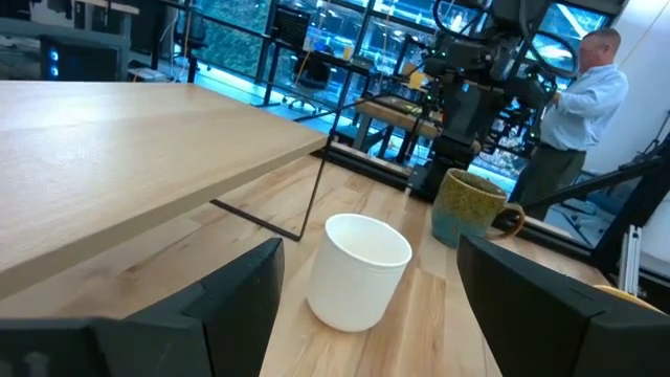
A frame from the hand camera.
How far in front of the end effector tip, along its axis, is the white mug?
~15.5 cm
